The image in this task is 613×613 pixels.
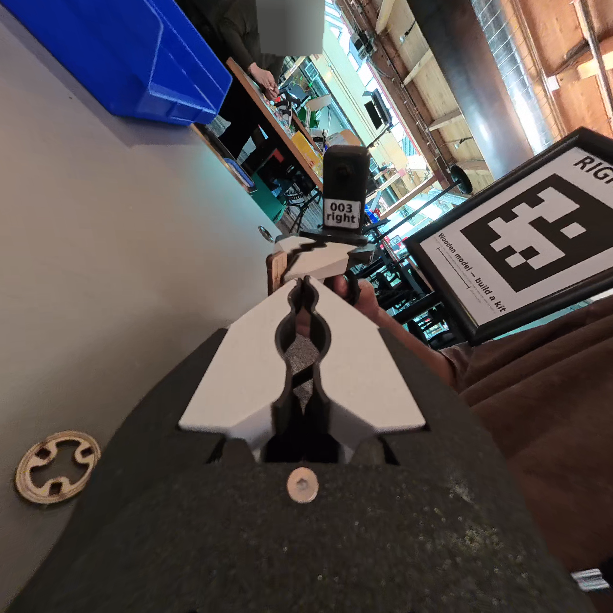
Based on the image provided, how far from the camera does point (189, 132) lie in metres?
0.421

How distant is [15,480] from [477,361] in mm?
446

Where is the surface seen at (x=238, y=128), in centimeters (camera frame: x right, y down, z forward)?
(-47.5, -123.9, 179.3)

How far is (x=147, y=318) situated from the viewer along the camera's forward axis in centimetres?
17.2

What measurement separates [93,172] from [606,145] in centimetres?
65.3

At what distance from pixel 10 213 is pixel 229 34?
1.887 metres

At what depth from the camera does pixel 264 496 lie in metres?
0.048

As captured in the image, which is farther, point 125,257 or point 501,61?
point 501,61

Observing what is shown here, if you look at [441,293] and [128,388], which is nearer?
[128,388]

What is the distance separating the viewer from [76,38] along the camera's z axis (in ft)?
0.776

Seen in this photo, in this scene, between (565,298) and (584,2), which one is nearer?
(565,298)

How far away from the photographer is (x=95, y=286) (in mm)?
156

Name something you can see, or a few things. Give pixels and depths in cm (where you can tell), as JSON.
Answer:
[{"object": "wooden ring", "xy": [58, 462]}, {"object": "blue bin", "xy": [132, 59], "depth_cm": 23.9}]

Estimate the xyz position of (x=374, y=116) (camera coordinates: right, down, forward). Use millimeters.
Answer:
(620, -1741, 2351)

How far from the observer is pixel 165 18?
36.3cm

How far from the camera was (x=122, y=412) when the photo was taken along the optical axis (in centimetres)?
13.1

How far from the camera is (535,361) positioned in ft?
0.968

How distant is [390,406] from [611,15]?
4.451 meters
